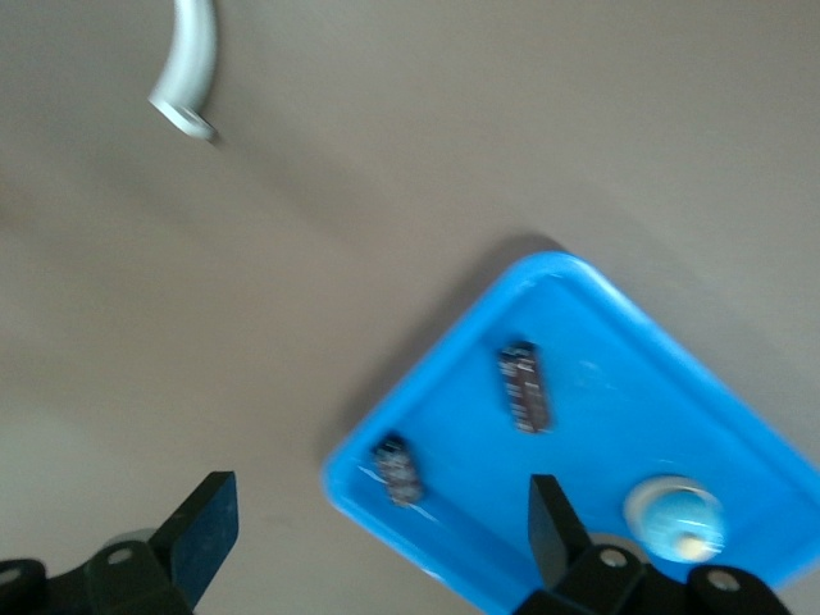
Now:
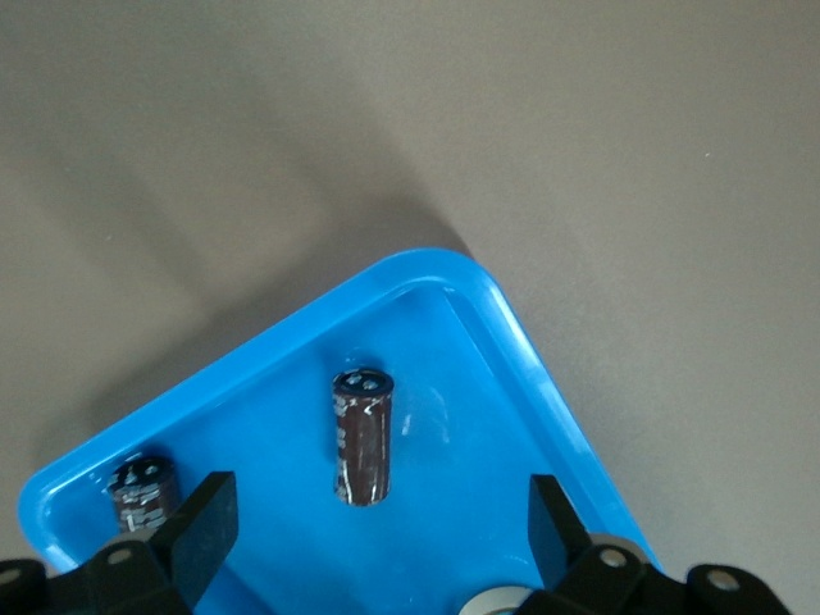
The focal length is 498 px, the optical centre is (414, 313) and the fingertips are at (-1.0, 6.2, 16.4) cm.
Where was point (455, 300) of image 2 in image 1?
[565, 283]
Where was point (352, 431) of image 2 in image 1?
[521, 385]
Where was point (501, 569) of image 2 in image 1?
[653, 466]
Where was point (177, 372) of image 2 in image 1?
[391, 379]
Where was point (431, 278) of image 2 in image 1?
[543, 273]
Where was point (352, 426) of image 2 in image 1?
[520, 381]
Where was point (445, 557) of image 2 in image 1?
[609, 463]
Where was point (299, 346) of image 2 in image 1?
[464, 341]
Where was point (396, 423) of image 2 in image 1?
[550, 374]
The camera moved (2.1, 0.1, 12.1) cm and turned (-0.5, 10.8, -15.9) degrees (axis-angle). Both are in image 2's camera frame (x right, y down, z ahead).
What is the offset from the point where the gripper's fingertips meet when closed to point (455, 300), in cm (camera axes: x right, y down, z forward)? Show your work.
Same point in image 1: (565, 283)
Lens distortion: small
Corrected for the turn = (565, 283) rotated by (0.5, -10.8, 15.9) degrees = (471, 308)
Parallax in x = 471 - 455 = 16 px
Pixels from centre = 471 - 414 = 57 px
Depth = (focal length * move right - pixels from centre * move ahead) / parallax = (498 * 2.1 - 57 * 12.1) / 16 = (1045.8 - 689.7) / 16 = 356.1 / 16 = 22.3 cm
Right of the camera = (x - centre x) * depth / focal length = (455 - 414) * 22.3 / 498 = 1.8 cm
Down from the camera = (y - centre y) * depth / focal length = (300 - 313) * 22.3 / 498 = -0.6 cm
From the fingertips = (right, down, depth) - fingertips = (1.8, -0.6, 22.3) - (-1.0, 6.2, 16.4) = (2.8, -6.8, 5.9) cm
Between the fingers? no
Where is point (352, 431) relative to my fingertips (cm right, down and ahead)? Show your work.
Same point in image 1: (521, 385)
Lens distortion: small
Corrected for the turn = (521, 385) rotated by (0.5, -10.8, 15.9) degrees = (404, 393)
Parallax in x = 404 - 352 = 52 px
Pixels from centre = 404 - 414 = -10 px
Depth = (focal length * move right - pixels from centre * move ahead) / parallax = (498 * 2.1 - (-10) * 12.1) / 52 = (1045.8 - (-121)) / 52 = 1166.8 / 52 = 22.4 cm
Right of the camera = (x - centre x) * depth / focal length = (352 - 414) * 22.4 / 498 = -2.8 cm
Down from the camera = (y - centre y) * depth / focal length = (431 - 313) * 22.4 / 498 = 5.3 cm
From the fingertips = (right, down, depth) - fingertips = (-2.8, 5.3, 22.4) - (-1.0, 6.2, 16.4) = (-1.8, -0.9, 6.0) cm
Between the fingers? no
